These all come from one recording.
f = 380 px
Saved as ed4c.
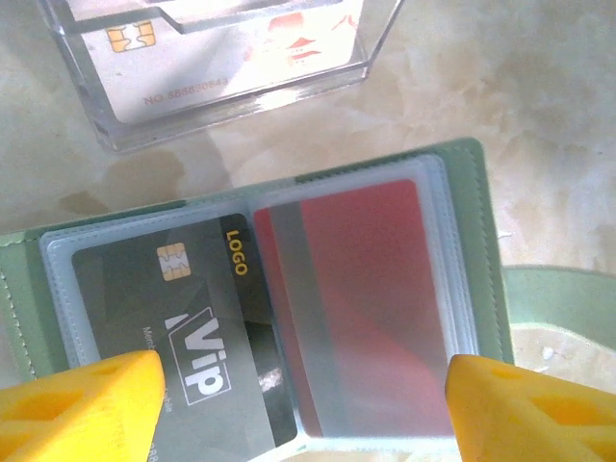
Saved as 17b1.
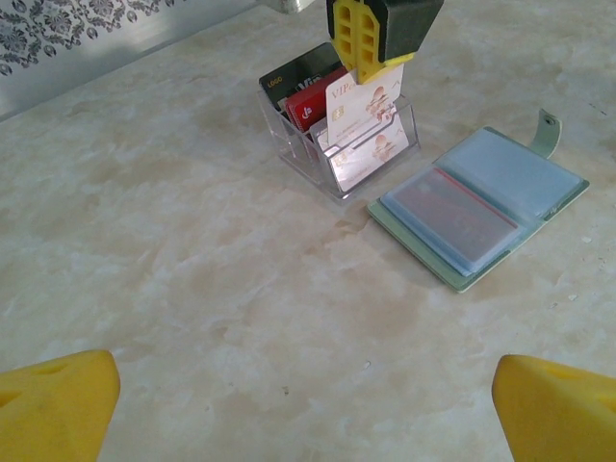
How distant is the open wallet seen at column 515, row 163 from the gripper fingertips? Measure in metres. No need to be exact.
0.31 m.
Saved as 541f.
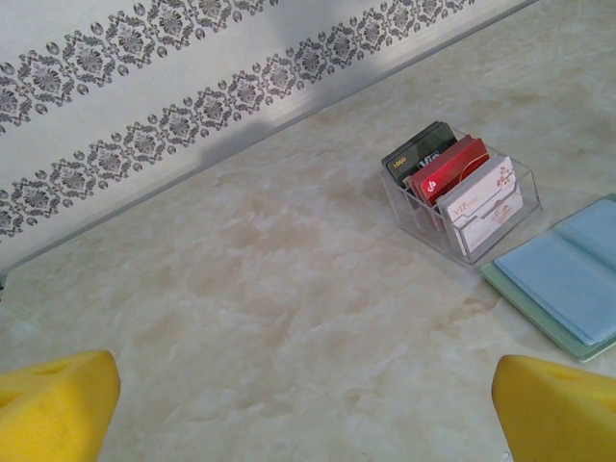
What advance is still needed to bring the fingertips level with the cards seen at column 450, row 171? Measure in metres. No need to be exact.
0.28 m.
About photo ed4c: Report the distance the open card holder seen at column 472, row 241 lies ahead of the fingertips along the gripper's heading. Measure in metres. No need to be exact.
0.03 m.
